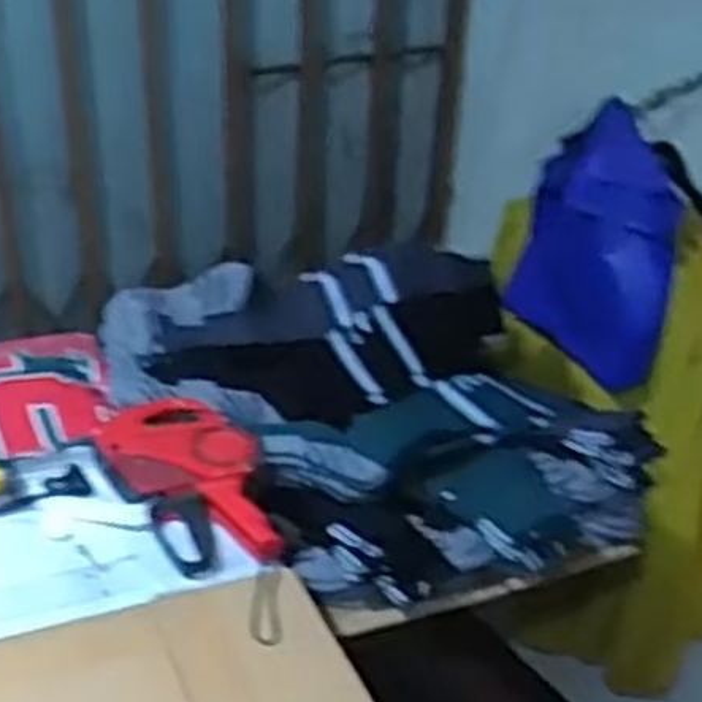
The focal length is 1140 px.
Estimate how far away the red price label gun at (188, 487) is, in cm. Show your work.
Edges: (149, 402), (262, 565)
Physical size ≈ 18.0 cm
Size in the image = √((262 - 149)² + (565 - 402)²) = 198 px
Distance = focal length × physical size / size in the image = 1140 × 18.0 / 198 = 103.6 cm
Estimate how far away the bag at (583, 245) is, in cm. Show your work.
Edges: (634, 111), (560, 350)
Physical size ≈ 32.3 cm
Size in the image = √((634 - 560)² + (350 - 111)²) = 250 px
Distance = focal length × physical size / size in the image = 1140 × 32.3 / 250 = 147.3 cm
